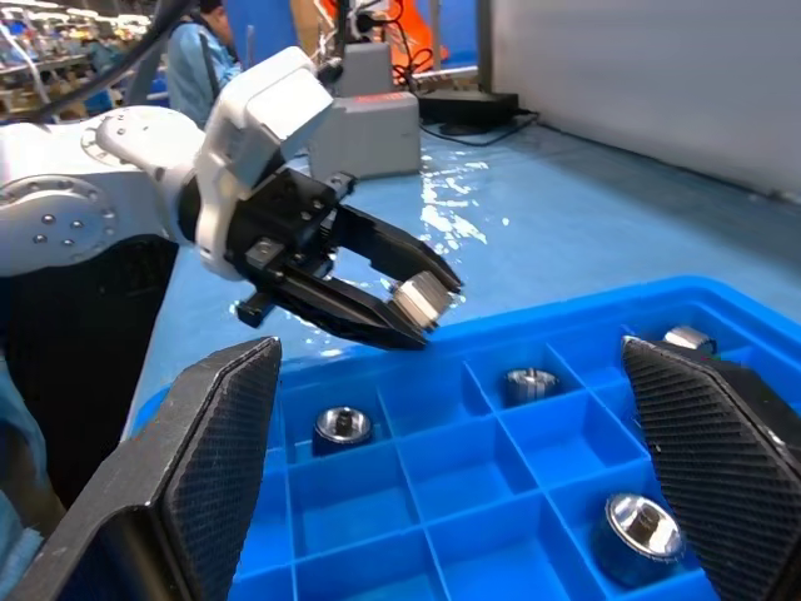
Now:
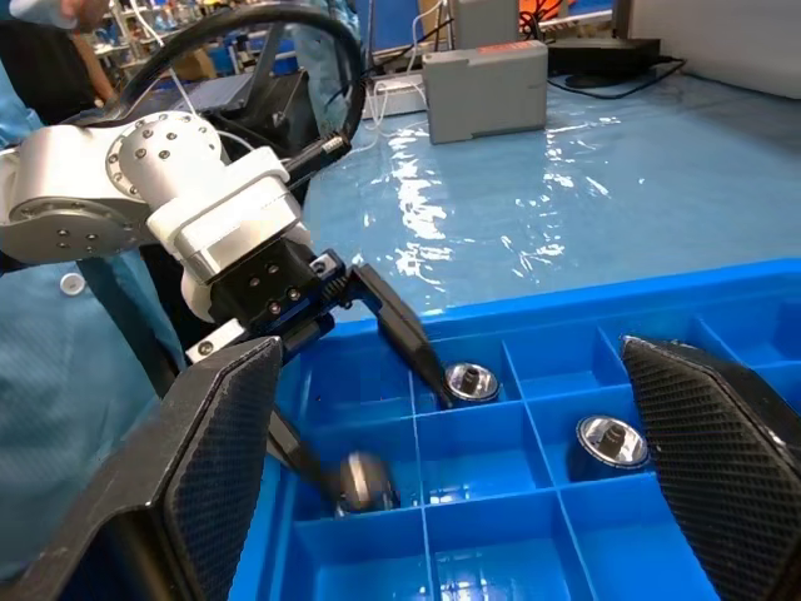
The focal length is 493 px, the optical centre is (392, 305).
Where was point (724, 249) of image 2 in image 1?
[578, 282]
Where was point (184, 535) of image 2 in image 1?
on the gripper
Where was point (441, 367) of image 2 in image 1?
[315, 417]
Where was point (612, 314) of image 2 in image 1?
[479, 351]
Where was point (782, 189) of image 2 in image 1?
[621, 227]
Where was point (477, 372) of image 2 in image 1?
[354, 418]
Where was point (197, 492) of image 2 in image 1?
on the gripper
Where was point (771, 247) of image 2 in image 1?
[615, 278]
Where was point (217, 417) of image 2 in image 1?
on the gripper
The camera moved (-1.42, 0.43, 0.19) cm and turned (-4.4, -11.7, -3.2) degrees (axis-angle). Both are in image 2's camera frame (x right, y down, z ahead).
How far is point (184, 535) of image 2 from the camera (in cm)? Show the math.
Same point in image 1: it moves with the camera, so can't triangulate
Depth ≈ 6.0 cm
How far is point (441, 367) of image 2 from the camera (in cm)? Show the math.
Same point in image 1: (315, 417)
Lens distortion: small
Without the rotation = (315, 417) rotated by (4.4, 11.7, 3.2) degrees = (412, 375)
Shift in x = 412 − 441 = -29 px
Pixels from centre = 412 − 392 = 20 px
Depth = (focal length × move right − pixels from centre × move ahead) / shift = (493 × (-1.42) − 20 × 0.19) / (-29) = (-700.06 − 3.8) / (-29) = -703.86 / (-29) = 24.3 cm
